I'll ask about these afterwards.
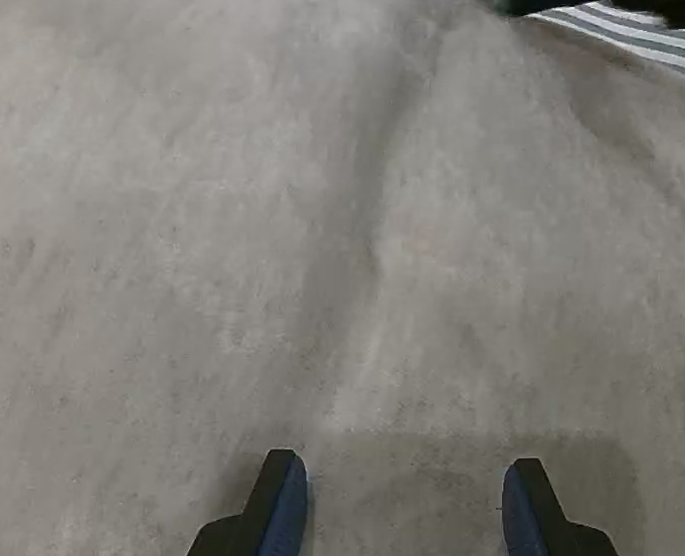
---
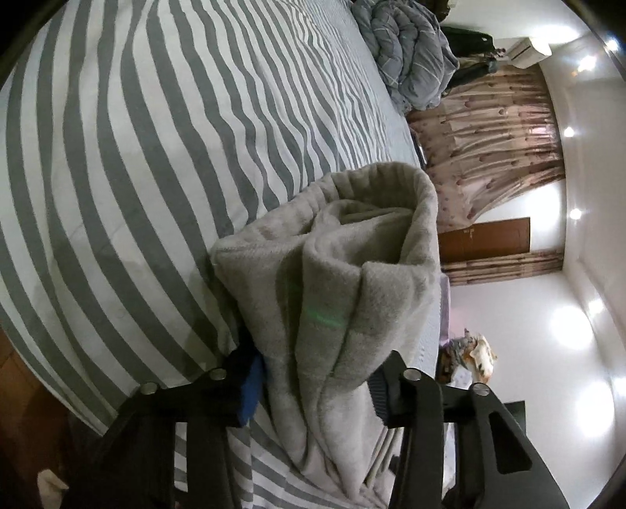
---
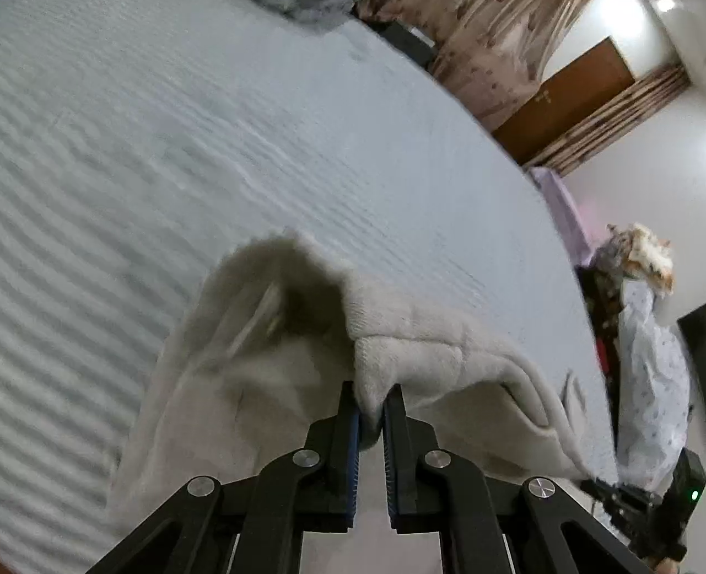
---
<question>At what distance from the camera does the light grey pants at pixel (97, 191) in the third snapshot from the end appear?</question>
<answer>Approx. 131 mm</answer>
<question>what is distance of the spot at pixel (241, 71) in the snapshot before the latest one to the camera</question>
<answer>Approx. 93 mm</answer>
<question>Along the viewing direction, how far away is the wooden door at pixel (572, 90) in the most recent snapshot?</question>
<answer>Approx. 2560 mm</answer>
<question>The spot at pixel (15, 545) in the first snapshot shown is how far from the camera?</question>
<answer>Approx. 88 mm</answer>
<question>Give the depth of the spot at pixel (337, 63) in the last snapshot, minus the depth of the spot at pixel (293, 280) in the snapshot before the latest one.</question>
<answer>512 mm</answer>
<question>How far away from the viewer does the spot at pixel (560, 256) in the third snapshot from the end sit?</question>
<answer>Approx. 160 mm</answer>
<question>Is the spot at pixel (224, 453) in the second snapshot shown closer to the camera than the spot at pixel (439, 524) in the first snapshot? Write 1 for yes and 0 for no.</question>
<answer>1</answer>
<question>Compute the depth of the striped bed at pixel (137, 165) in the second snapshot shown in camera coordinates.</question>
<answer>Approx. 58 mm</answer>
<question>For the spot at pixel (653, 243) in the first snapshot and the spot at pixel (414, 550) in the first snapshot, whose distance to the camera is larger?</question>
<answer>The spot at pixel (653, 243) in the first snapshot</answer>
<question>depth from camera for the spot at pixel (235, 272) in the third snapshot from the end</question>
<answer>Approx. 130 mm</answer>
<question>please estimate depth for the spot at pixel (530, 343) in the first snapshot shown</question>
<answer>Approx. 142 mm</answer>
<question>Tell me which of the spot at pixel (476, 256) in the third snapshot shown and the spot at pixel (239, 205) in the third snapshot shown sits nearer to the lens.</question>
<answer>The spot at pixel (239, 205) in the third snapshot shown</answer>
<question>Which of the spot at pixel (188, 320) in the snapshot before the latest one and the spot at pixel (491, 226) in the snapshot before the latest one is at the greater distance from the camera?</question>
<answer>The spot at pixel (491, 226) in the snapshot before the latest one</answer>
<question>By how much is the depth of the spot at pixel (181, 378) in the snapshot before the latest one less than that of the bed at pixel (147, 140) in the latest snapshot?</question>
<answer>165 mm</answer>
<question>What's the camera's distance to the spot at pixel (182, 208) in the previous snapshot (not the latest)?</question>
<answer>Approx. 74 mm</answer>
